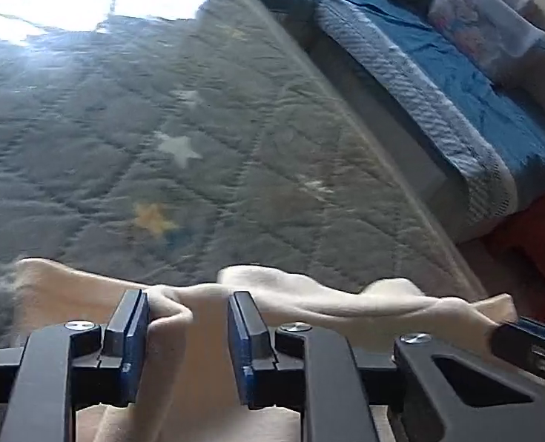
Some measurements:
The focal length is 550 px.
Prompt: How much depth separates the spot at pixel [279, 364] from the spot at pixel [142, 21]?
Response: Roughly 27.2cm.

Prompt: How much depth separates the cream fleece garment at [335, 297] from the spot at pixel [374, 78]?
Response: Roughly 121.9cm.

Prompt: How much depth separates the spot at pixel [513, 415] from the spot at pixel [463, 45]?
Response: Roughly 166.5cm.

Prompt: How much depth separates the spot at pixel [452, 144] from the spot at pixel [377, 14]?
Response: Roughly 30.2cm.

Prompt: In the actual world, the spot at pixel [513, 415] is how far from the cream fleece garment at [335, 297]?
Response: Roughly 16.7cm.

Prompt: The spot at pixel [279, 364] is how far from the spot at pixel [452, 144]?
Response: Roughly 130.5cm.

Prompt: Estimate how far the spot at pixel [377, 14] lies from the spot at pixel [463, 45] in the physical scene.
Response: Roughly 34.8cm.

